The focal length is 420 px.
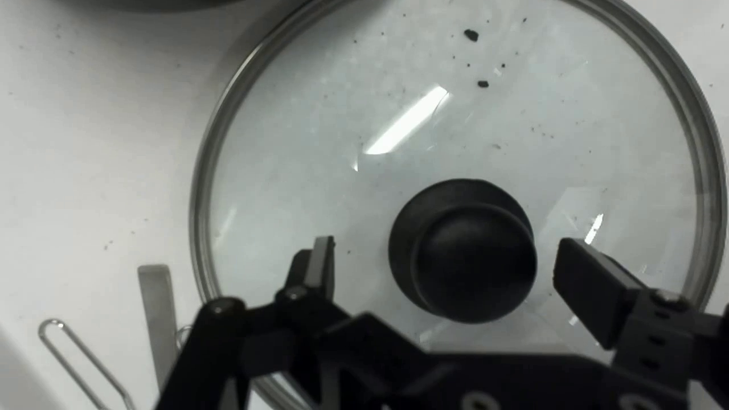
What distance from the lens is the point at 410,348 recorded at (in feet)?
0.29

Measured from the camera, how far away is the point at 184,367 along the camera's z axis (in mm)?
88

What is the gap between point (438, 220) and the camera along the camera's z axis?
6.69 inches

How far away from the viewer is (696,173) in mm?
205

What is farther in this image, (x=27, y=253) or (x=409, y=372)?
(x=27, y=253)

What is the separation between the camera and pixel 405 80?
20.3 cm

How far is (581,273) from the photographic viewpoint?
0.14 m

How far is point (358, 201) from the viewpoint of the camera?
0.21 m

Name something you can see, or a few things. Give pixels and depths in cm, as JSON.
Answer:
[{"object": "knob", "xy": [475, 262], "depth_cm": 16.7}]

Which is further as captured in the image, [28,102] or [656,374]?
[28,102]

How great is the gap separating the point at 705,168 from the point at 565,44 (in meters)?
0.09

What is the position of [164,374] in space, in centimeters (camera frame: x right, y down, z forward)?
(-11.0, 9.3, 23.1)

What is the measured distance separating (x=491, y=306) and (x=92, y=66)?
0.22 meters

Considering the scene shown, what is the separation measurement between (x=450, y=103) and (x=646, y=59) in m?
0.09

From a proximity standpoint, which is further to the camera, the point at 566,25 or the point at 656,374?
the point at 566,25

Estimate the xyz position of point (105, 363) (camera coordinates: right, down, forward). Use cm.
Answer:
(-14.2, 8.6, 23.0)

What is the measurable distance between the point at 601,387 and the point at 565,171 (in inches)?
5.87

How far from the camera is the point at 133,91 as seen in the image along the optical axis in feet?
0.68
